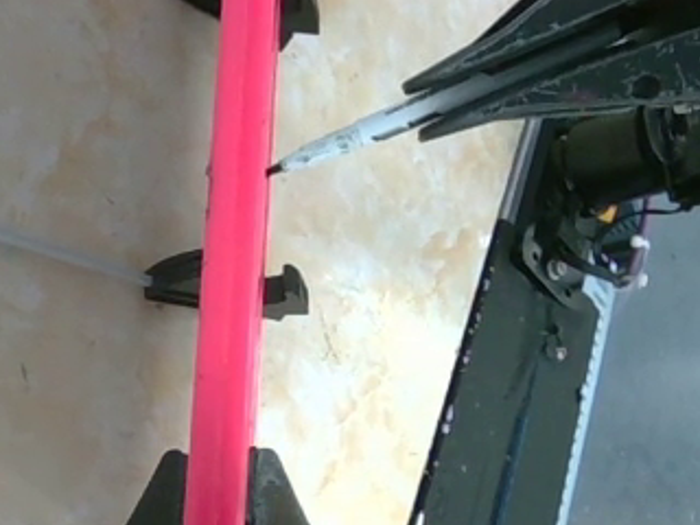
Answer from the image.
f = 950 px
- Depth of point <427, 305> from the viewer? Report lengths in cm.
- 54.6 centimetres
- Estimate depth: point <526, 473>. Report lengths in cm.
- 57.8 centimetres
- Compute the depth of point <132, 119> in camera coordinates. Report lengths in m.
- 0.411 metres
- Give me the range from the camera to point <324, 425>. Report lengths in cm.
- 46.6 centimetres
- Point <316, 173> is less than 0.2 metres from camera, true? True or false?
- false
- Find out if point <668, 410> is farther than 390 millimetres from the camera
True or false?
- true
